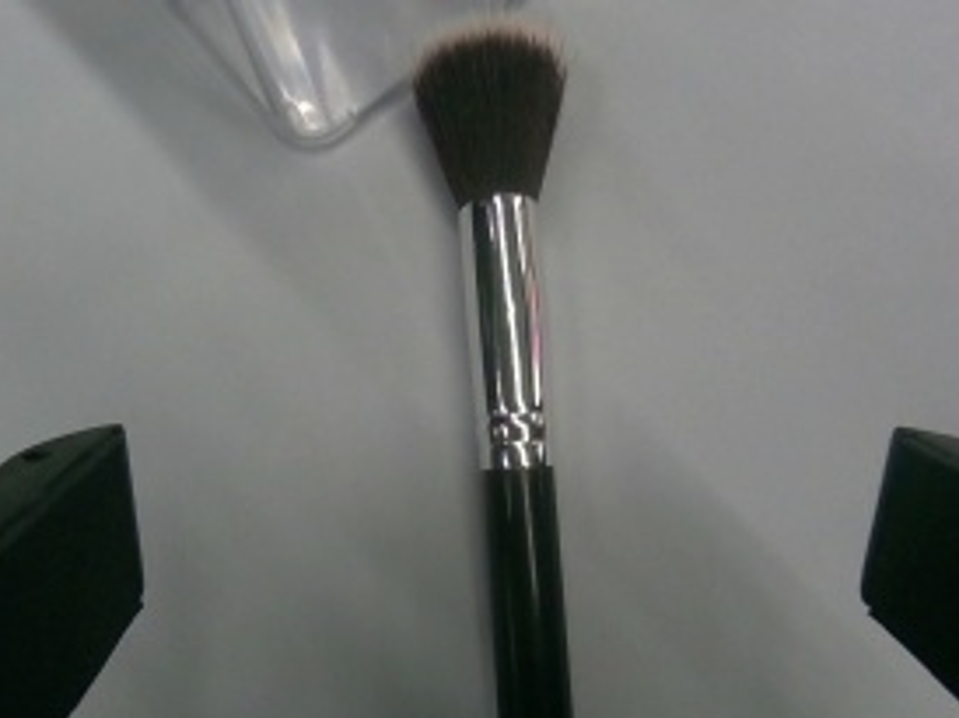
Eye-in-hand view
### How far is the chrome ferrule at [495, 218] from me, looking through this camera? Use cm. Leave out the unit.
13.3

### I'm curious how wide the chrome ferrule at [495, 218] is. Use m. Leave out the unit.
0.012

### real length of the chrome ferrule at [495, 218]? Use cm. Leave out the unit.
4.7

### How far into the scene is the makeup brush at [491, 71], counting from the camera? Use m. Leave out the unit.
0.134

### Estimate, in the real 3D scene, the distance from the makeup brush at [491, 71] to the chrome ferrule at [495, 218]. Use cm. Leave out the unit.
2.6

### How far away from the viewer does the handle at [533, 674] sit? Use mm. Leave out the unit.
121

